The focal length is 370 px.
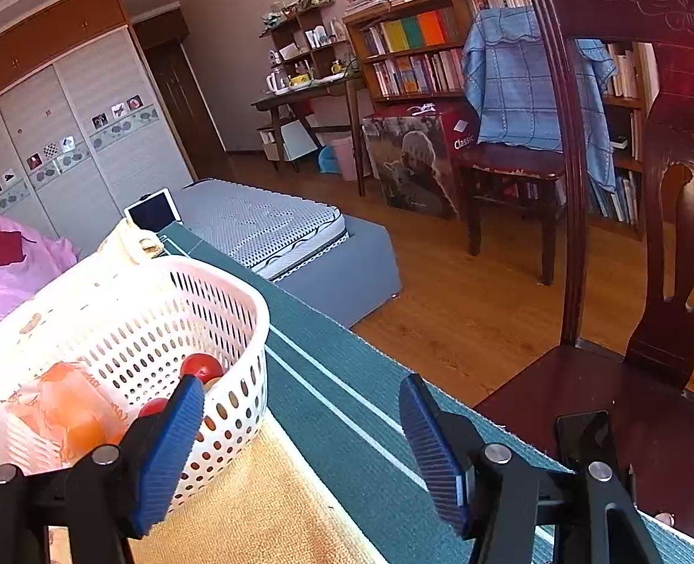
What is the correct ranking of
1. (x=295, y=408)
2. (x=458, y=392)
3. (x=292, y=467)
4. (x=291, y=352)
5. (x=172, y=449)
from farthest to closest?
(x=458, y=392) > (x=291, y=352) > (x=295, y=408) > (x=292, y=467) > (x=172, y=449)

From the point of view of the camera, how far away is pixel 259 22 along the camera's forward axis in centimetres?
281.0

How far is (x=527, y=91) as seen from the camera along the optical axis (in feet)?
3.926

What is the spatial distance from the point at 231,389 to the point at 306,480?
0.217ft

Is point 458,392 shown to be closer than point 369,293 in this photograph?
Yes

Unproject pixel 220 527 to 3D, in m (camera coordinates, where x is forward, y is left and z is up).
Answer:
(0.144, 0.057, -0.120)

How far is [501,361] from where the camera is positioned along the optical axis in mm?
1029

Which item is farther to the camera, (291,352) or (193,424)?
(291,352)

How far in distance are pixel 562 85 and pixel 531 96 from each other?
109.6cm

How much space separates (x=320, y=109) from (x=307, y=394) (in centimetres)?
320.2

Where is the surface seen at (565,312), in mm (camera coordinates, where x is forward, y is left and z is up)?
(482, -326, -43)

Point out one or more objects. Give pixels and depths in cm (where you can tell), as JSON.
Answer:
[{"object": "wrapped orange fruit", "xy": [72, 410], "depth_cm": 15.6}, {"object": "basket", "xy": [217, 314], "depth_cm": 21.5}, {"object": "towel", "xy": [254, 556], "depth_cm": 13.0}, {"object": "dark wooden chair", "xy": [666, 252]}]

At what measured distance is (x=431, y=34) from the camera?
161.2 cm

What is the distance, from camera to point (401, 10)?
157.2cm

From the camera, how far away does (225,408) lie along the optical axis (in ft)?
0.448

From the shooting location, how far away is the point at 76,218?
2929 mm

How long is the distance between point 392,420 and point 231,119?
5011 millimetres

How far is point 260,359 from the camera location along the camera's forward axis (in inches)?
5.87
